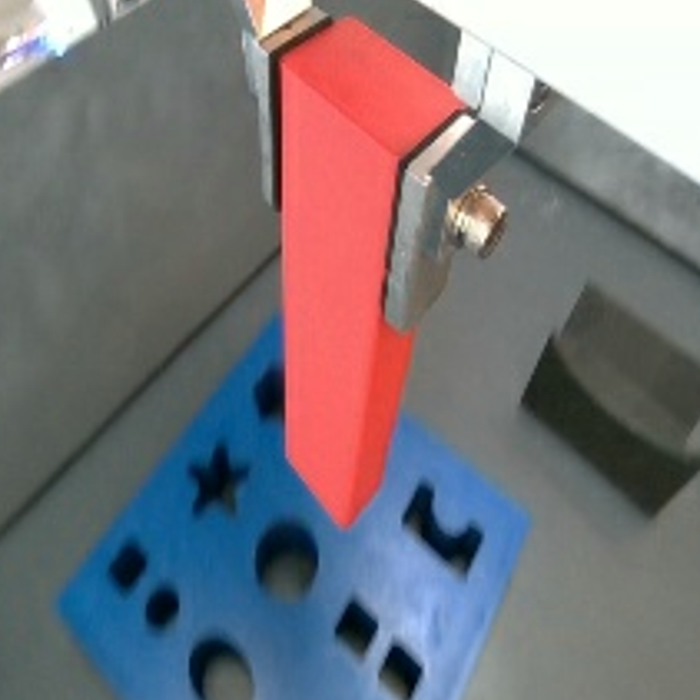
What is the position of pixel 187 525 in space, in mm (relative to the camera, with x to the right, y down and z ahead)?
(-111, 90, 348)

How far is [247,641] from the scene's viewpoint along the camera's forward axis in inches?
12.56

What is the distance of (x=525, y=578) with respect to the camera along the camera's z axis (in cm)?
40.0

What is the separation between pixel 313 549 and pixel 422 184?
0.291 m

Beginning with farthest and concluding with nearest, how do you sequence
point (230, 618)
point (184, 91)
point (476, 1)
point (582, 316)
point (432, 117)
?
point (582, 316) > point (184, 91) > point (230, 618) > point (432, 117) > point (476, 1)

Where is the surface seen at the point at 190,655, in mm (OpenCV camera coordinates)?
(-98, 141, 313)

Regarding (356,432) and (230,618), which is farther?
(230,618)

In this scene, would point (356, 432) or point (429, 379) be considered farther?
point (429, 379)

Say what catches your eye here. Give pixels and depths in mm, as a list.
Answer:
- board (316, 565): 369 mm

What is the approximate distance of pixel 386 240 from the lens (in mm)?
125

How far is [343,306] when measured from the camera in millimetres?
152

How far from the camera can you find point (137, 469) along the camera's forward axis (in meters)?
0.418

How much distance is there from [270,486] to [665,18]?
332 millimetres

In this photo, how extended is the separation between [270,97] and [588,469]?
399 mm

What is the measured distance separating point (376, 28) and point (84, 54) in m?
0.321

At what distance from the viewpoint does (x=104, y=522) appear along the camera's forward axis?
39.6 cm

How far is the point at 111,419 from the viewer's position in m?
0.435

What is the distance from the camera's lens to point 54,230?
39.6cm
